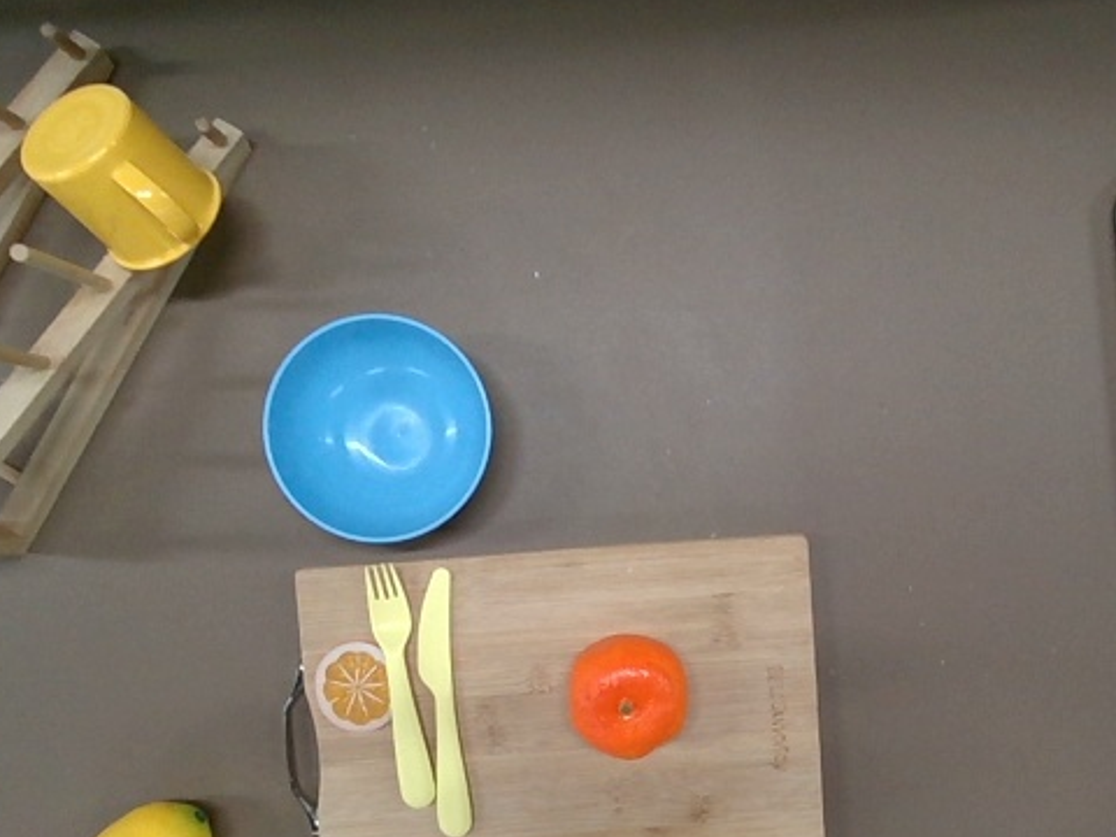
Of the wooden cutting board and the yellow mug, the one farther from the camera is the wooden cutting board.
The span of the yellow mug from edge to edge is 7 cm.
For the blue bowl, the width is 13 cm.
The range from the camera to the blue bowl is 57 cm.
